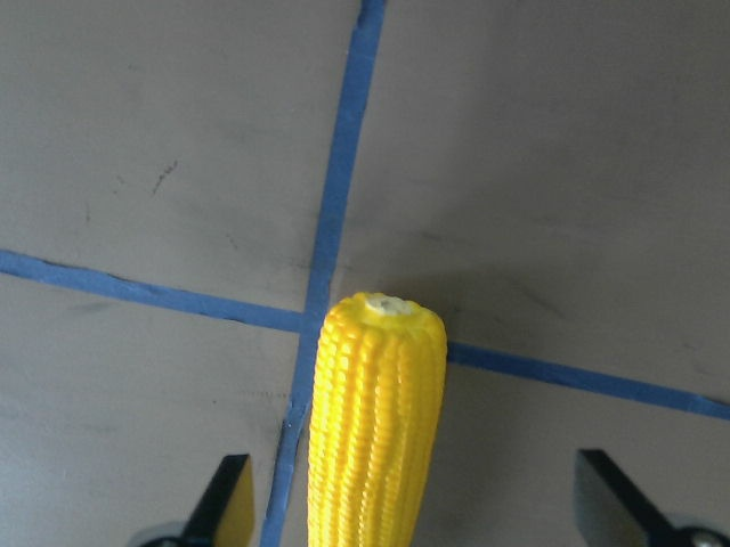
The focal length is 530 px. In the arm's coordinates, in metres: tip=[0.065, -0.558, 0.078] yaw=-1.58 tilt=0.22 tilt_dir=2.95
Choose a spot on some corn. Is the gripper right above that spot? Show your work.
Corn: at (381, 356)
Spot straight below the gripper: (405, 400)
Gap right in the image ≈ -0.008 m
Gap up in the image ≈ 0.017 m
Image right, in the arm's axes = (cos(yaw), sin(yaw)) = (cos(-1.58), sin(-1.58)) = (-0.009, -1.000)
Image up, in the arm's axes = (-sin(yaw), cos(yaw)) = (1.000, -0.009)
Move = gap right · image right + gap up · image up = -0.008 · (-0.009, -1.000) + 0.017 · (1.000, -0.009) = (0.017, 0.008) m
Goal = tip + move = (0.065, -0.558) + (0.017, 0.008) = (0.082, -0.550) m
Length of the move = √(0.017² + 0.008²) = 0.019 m
Lined up (within 0.02 m)? 0.019 < 0.02, so yes
